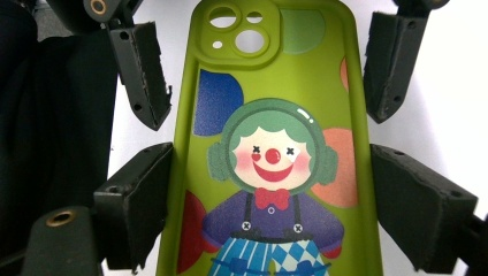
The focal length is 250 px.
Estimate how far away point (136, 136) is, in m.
0.190
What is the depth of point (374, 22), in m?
0.100
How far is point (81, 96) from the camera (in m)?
0.234
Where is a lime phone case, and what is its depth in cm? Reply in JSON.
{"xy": [272, 215], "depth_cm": 7.7}
